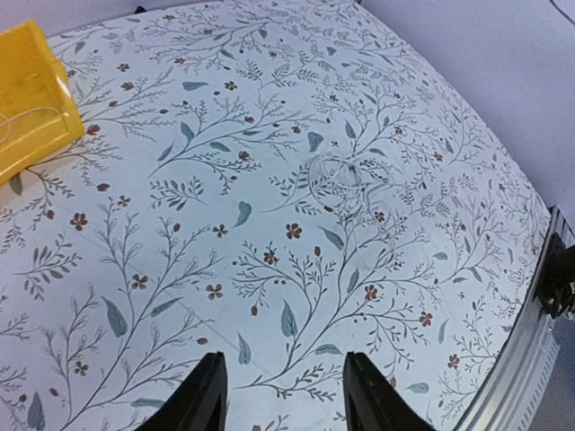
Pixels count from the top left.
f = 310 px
Give the straight-line distance between the yellow bin at [34, 130] and the tool tip. Roughly is fine.
28 centimetres
